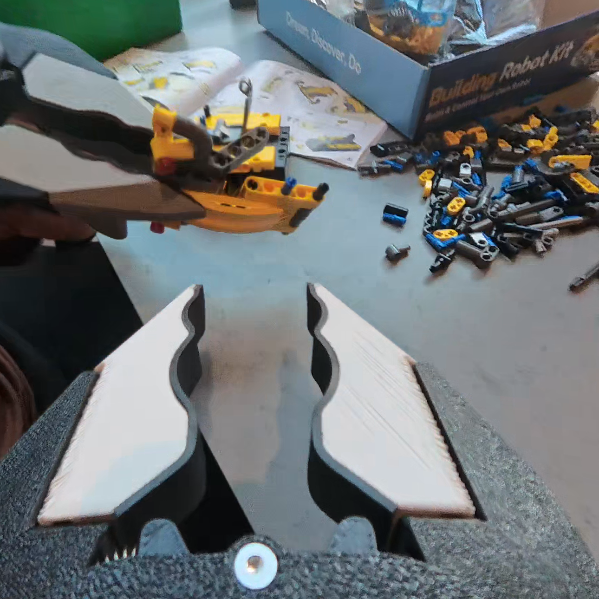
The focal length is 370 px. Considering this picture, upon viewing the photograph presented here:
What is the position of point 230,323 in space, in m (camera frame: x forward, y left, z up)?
(0.225, 0.045, -0.016)

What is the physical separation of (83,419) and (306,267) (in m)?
0.193

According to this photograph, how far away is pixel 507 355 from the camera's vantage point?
8.42 inches

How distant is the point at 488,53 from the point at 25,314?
1.509 ft

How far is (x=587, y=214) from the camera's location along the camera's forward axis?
280 millimetres

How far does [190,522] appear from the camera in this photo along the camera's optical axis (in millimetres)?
172

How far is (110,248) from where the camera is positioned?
26.5 centimetres

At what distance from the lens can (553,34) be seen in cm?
33.3

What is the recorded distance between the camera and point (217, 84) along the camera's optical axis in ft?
1.324

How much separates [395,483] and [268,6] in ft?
1.829

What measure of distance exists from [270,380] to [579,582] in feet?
0.515

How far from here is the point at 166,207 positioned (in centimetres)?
16.1

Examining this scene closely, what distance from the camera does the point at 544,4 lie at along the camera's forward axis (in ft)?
1.410

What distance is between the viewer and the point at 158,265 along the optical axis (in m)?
0.255

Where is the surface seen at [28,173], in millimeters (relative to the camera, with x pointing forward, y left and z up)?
(148, 114, 52)

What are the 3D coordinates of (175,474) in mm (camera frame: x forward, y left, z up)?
(63, 23, -32)
